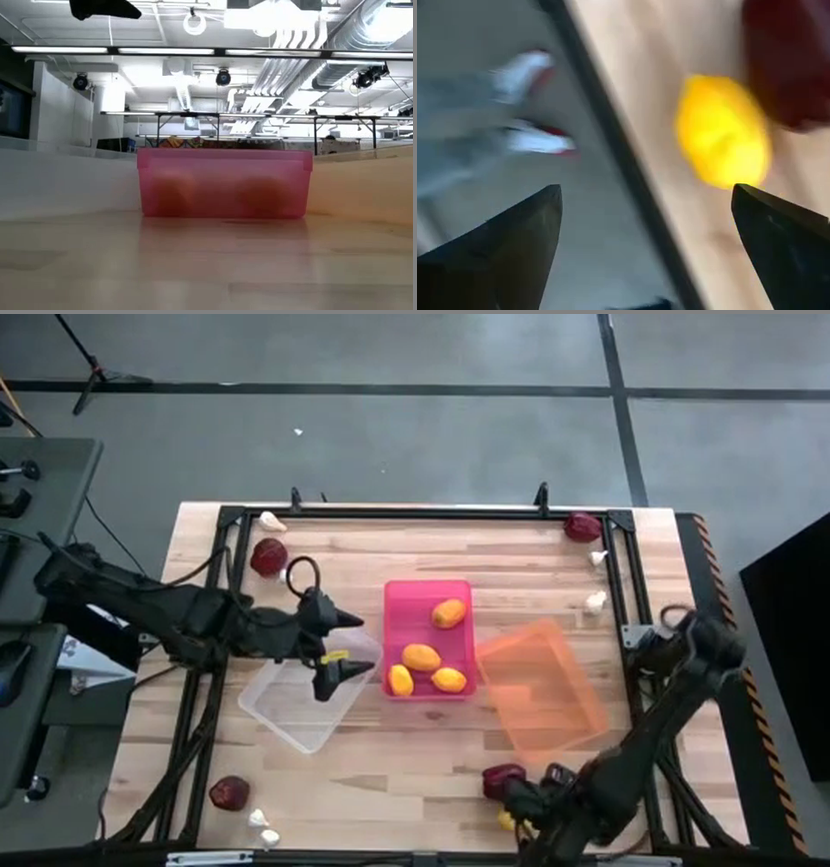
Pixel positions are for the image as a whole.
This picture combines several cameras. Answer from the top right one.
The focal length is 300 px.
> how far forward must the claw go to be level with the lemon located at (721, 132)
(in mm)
Approx. 48 mm.
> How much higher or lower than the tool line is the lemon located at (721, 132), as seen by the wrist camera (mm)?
10 mm up.
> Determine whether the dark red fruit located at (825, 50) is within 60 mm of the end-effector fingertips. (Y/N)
N.
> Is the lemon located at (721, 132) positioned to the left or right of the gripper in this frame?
Right.
